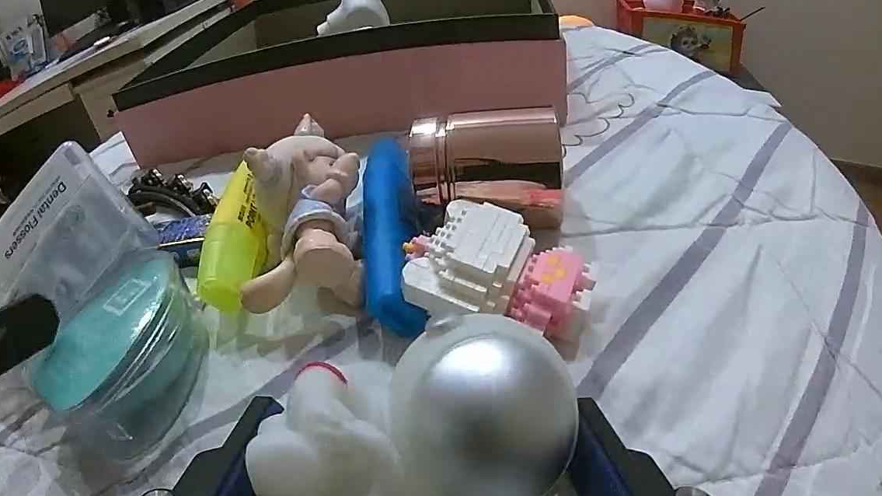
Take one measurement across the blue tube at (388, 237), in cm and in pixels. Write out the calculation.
Real size ≈ 1.7 cm
Endpoints: (360, 239), (412, 237)
Apparent size = sqrt((412 - 360)^2 + (239 - 237)^2) = 52 px
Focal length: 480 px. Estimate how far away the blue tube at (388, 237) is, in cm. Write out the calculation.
Depth = focal length * real size / apparent size = 480 * 1.7 / 52 = 15.7 cm
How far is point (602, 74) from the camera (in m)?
0.270
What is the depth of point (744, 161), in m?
0.184
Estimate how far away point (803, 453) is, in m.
0.091
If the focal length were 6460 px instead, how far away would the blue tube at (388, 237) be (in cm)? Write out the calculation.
Depth = focal length * real size / apparent size = 6460 * 1.7 / 52 = 211.2 cm
